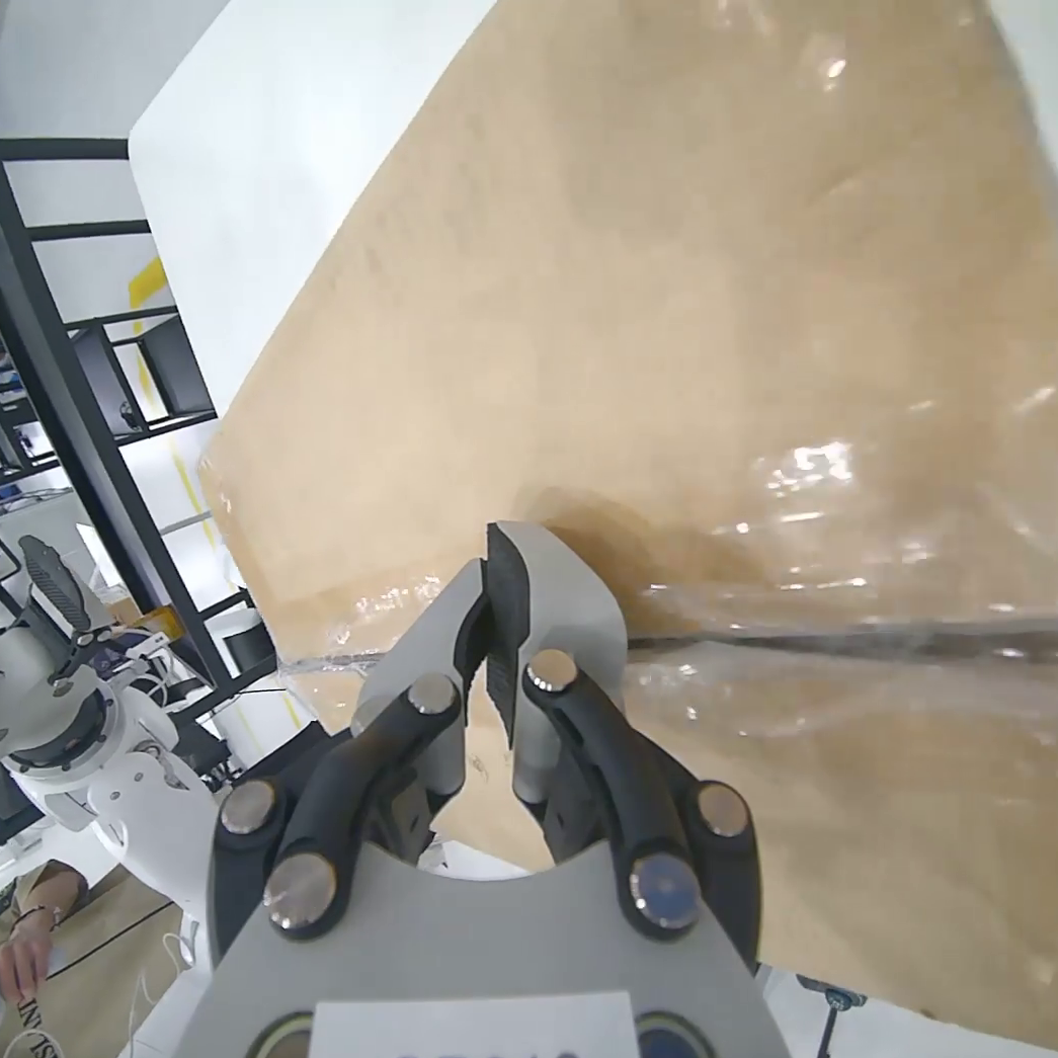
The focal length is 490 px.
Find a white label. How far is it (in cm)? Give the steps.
Position in the image: (555, 1030)
Opposite edges: (313, 1030), (635, 1030)
Span in the image = 635 − 313 = 322 px
Real span ≈ 3.2 cm
Distance from the camera = focal length × real span ÷ span in the image = 490 × 3.2 ÷ 322 = 4.9 cm
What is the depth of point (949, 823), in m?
0.088
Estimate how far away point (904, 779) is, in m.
0.091
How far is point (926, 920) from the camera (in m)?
0.098
